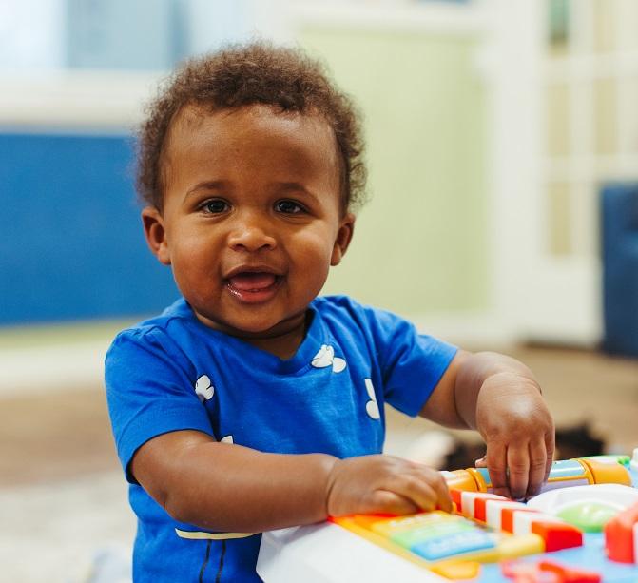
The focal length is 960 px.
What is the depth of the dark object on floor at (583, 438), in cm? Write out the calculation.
Edges: (555, 443), (606, 443)
Real span ≈ 7.5 cm
Span in pixels = 606 − 555 = 51 px
Depth = focal length × real span / span in pixels = 960 × 7.5 / 51 = 141.2 cm
